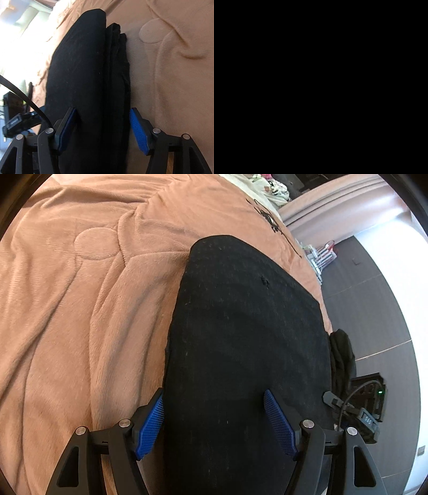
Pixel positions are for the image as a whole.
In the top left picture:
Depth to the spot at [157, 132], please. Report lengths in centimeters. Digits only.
7.0
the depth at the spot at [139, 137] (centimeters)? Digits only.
7.8
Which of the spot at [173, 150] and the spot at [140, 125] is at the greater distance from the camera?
spot at [140, 125]
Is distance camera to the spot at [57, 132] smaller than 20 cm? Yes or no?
yes
